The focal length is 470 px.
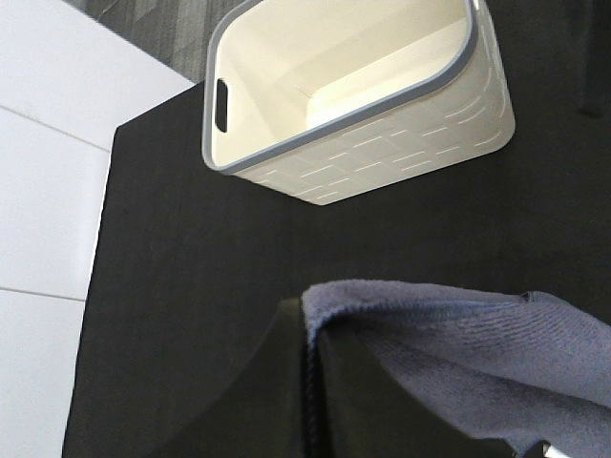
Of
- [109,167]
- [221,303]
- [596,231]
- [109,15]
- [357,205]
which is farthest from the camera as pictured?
[109,15]

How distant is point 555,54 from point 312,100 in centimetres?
36.9

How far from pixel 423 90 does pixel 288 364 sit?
1.300 ft

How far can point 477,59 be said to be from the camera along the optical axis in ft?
1.442

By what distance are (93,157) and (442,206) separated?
933 millimetres

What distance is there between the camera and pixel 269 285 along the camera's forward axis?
0.745 m

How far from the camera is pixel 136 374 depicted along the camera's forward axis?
88.9 cm

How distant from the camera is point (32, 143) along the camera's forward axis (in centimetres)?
108.7

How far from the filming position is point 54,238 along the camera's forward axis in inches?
41.57

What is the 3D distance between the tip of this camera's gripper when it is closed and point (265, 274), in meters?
0.642

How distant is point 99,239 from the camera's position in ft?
3.630

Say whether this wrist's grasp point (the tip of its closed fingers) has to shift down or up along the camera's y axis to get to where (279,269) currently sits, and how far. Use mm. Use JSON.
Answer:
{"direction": "down", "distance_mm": 65}

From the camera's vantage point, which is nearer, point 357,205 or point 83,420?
point 357,205

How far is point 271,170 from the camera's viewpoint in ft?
1.945

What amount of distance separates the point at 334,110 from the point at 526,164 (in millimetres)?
318

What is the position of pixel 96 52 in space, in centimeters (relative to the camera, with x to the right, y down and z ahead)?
(-58.0, -43.5, 133.3)

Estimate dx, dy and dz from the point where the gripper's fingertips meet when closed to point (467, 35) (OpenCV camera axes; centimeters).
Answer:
(14.4, -18.3, 29.7)

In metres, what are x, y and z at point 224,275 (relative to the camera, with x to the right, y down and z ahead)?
(-0.136, 0.116, 0.814)

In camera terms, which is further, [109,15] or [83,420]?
[109,15]

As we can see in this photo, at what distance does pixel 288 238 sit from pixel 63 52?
0.902 m

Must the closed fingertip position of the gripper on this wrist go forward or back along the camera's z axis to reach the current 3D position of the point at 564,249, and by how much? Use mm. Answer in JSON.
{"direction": "forward", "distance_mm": 383}

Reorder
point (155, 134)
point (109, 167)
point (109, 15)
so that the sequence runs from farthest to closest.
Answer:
point (109, 15) > point (109, 167) > point (155, 134)

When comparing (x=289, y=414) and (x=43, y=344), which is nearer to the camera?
(x=289, y=414)

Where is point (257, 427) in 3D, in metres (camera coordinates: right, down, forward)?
(-0.006, 0.030, 0.066)

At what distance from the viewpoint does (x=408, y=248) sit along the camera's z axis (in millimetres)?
615

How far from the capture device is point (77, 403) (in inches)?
38.74

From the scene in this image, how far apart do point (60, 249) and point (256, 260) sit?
1.776 feet
